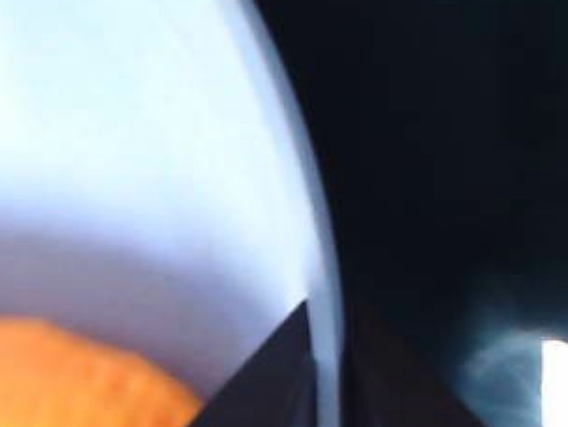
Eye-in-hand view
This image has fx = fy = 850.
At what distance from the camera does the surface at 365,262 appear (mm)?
Depth: 142 millimeters.
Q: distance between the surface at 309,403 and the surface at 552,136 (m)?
The distance is about 0.052 meters.
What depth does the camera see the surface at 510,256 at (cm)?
12.8 centimeters or so.
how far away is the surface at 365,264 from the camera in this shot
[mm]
The depth is 142 millimeters.
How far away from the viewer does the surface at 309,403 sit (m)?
Roughly 0.101 meters.
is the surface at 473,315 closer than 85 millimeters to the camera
no
